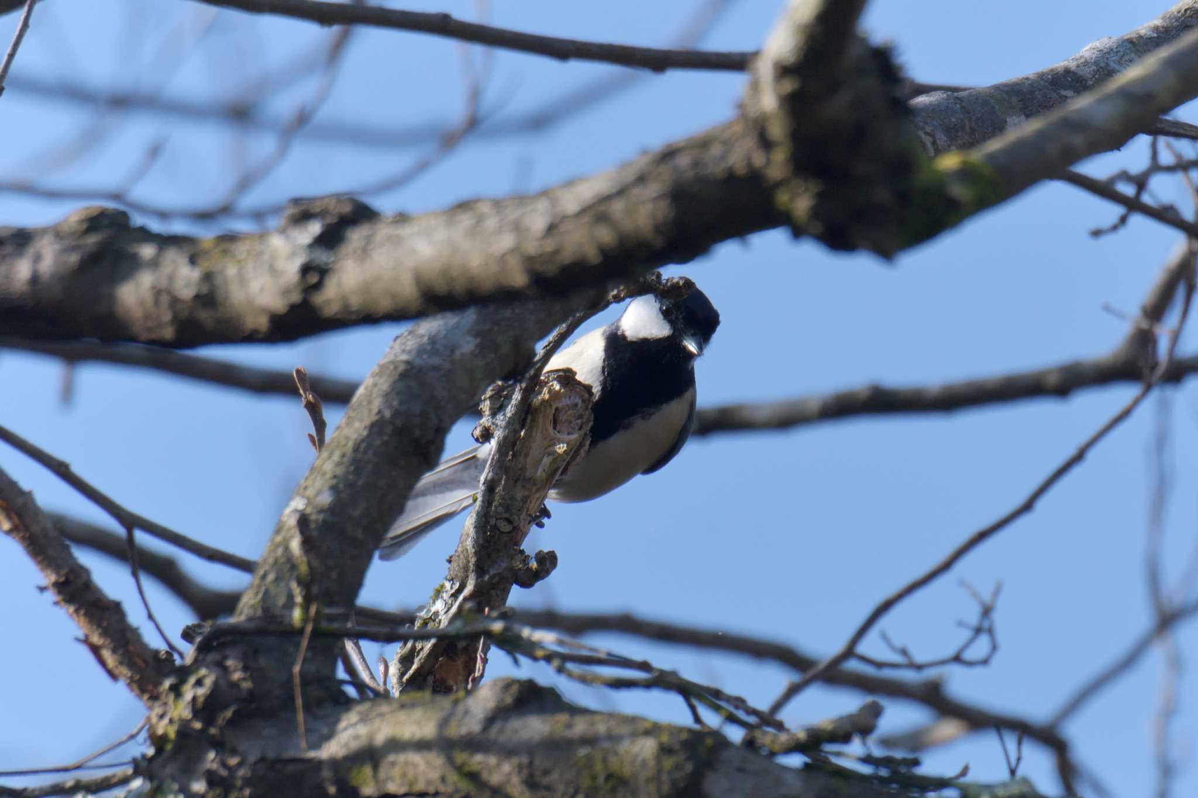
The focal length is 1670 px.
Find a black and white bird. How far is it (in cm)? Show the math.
Location: (620, 413)
Endpoints: (384, 559), (719, 322)
Apparent size = sqrt((719 - 384)^2 + (559 - 322)^2) = 410 px
Real size ≈ 12.5 cm
Depth = focal length * real size / apparent size = 1670 * 12.5 / 410 = 50.9 cm
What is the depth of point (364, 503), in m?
0.283
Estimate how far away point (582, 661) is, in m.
0.251
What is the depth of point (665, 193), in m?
0.219
